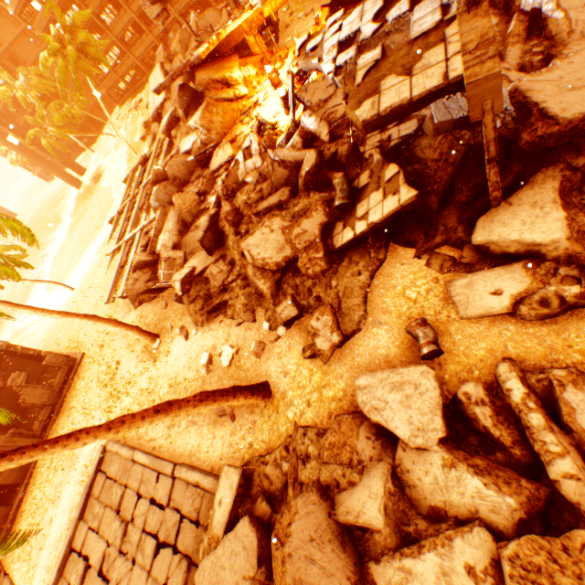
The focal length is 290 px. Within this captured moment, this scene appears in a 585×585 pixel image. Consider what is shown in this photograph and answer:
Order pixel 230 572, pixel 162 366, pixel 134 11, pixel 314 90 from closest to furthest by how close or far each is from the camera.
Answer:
1. pixel 230 572
2. pixel 314 90
3. pixel 162 366
4. pixel 134 11

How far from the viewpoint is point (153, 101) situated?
25.3 metres

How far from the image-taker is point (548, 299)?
19.5ft

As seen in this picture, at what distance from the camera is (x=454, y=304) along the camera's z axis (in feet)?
22.5

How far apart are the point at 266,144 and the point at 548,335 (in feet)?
39.8

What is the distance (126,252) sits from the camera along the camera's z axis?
21484 millimetres

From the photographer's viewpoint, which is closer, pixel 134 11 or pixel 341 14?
pixel 341 14

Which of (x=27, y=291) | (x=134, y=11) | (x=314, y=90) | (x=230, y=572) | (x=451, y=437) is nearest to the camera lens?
(x=451, y=437)

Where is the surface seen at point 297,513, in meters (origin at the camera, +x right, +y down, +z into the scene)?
(0.10, 4.25, 5.62)

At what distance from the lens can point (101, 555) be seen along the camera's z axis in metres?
10.0

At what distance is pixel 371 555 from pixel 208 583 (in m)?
3.69

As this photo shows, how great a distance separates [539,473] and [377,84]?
7.46 metres

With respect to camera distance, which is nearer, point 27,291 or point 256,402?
point 256,402

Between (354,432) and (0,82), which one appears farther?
(0,82)

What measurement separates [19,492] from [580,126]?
27053 millimetres

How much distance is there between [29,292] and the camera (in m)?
43.7

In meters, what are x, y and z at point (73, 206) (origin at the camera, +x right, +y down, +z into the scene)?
(-38.92, -15.36, 52.00)

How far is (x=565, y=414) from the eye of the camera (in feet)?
16.1

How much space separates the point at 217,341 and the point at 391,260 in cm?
674

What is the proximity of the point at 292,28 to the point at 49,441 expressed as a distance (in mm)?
23832

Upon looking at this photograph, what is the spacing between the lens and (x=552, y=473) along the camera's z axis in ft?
14.5

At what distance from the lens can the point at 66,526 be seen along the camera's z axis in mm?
12195

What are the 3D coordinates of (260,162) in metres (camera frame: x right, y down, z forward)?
(-1.46, -6.02, 13.52)
